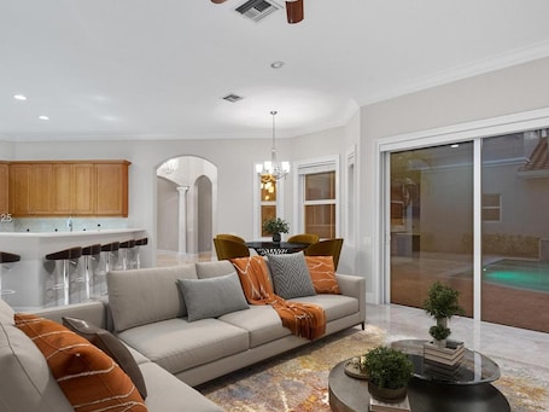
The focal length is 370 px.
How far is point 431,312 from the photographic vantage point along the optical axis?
2442 mm

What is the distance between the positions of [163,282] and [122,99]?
3.57 meters

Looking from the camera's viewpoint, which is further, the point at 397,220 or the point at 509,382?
the point at 397,220

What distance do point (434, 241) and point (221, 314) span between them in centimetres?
322

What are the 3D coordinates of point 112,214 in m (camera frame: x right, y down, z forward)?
(-3.31, 0.18, 7.21)

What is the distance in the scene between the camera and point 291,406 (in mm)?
2342

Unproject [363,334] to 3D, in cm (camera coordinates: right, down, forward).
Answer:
(91, 133, 384)

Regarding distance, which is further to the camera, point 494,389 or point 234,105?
point 234,105

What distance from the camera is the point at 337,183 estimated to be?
677 centimetres

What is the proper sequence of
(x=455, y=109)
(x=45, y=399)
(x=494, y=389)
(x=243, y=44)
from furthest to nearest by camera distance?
1. (x=455, y=109)
2. (x=243, y=44)
3. (x=494, y=389)
4. (x=45, y=399)

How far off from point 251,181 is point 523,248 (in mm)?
4645

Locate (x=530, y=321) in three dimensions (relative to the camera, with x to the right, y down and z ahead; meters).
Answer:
(2.78, 1.28, 4.22)

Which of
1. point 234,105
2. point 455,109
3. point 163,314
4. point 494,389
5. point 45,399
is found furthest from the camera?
point 234,105

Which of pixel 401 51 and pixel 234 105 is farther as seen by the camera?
pixel 234 105

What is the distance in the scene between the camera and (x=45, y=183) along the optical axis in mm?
7084

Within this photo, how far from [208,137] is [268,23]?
171 inches

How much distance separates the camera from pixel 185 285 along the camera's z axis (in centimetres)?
289

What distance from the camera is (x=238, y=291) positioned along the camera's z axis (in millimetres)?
3165

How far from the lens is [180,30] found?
3.43m

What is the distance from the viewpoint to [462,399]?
2.07m

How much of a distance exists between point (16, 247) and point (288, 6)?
4380 millimetres

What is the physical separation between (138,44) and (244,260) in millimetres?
2419

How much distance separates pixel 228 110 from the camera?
19.6 ft
